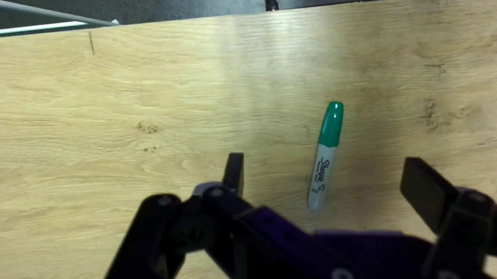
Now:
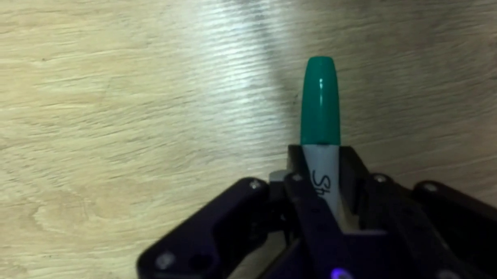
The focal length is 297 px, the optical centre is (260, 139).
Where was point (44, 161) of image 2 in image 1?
[185, 138]
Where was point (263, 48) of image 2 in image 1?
[305, 89]
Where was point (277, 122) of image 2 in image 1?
[308, 129]
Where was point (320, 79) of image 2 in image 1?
[334, 113]
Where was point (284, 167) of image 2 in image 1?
[308, 151]
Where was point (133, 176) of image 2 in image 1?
[232, 149]
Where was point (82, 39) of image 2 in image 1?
[204, 73]
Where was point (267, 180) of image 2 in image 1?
[299, 156]
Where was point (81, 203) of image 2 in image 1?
[205, 160]
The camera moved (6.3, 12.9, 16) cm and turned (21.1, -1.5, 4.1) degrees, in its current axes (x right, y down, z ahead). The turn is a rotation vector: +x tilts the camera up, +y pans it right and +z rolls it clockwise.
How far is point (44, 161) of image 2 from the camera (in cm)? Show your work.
Match in image 1: (185, 138)
Lens distortion: small
Corrected for the turn = (185, 138) rotated by (-21.1, 1.5, -4.1) degrees = (192, 258)
Disparity in x = 192 - 44 = 148 px
Pixels from centre = 192 - 260 = -68 px
Depth = (focal length × move right - pixels from centre × move ahead) / disparity = (297 × 6.3 - (-68) × 16) / 148 = (1871.1 - (-1088)) / 148 = 2959.1 / 148 = 20.0 cm
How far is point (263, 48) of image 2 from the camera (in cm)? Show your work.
Match in image 1: (305, 89)
Lens distortion: small
Corrected for the turn = (305, 89) rotated by (-21.1, 1.5, -4.1) degrees = (314, 196)
Disparity in y = 196 - 48 = 148 px
Pixels from centre = 196 - 139 = 57 px
Depth = (focal length × move down - pixels from centre × move ahead) / disparity = (297 × 12.9 - 57 × 16) / 148 = (3831.3 - 912) / 148 = 2919.3 / 148 = 19.7 cm
